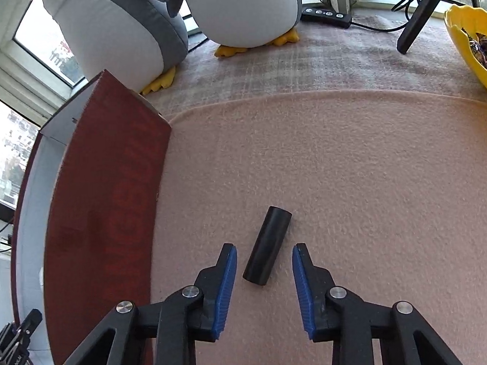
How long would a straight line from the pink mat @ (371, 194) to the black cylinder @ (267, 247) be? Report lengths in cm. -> 8.0 cm.
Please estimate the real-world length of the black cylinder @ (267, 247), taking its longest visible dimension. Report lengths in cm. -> 5.2 cm.
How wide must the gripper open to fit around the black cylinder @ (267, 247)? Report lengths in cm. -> 1.7 cm.
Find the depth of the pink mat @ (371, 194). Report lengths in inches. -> 5.6 in.
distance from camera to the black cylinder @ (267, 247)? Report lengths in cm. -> 14.0 cm.
